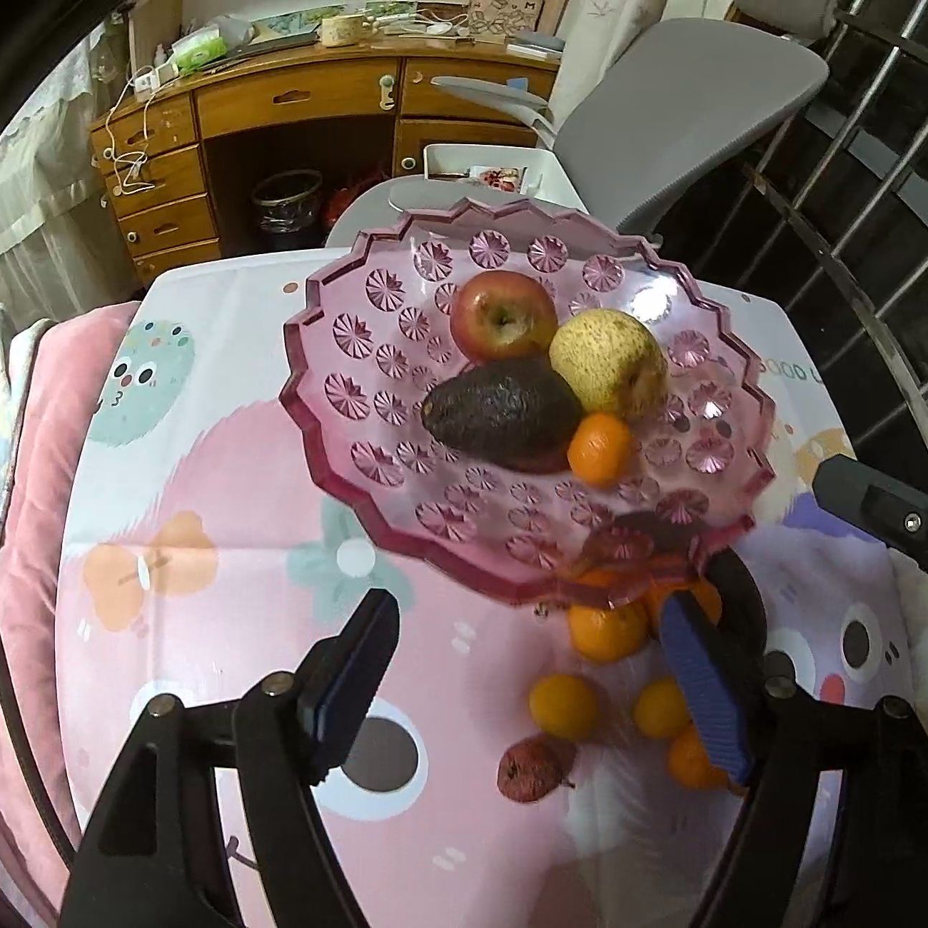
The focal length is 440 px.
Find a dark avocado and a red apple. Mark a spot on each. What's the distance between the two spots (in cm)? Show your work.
Dark avocado: pixel (512, 414), depth: about 21.8 cm
Red apple: pixel (505, 314), depth: about 24.2 cm
Gap in the image plane: about 6.4 cm
Depth gap = 24.2 - 21.8 = 2.4 cm
Total distance = sqrt(gap in the image plane^2 + depth gap^2) = sqrt(6.4^2 + 2.4^2) = 6.8 cm
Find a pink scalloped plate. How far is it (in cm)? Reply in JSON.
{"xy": [370, 346], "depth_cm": 23.6}
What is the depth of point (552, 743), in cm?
20.1
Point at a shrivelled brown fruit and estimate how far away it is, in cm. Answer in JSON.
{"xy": [532, 772], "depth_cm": 17.3}
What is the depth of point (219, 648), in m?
0.182
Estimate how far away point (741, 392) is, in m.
0.250
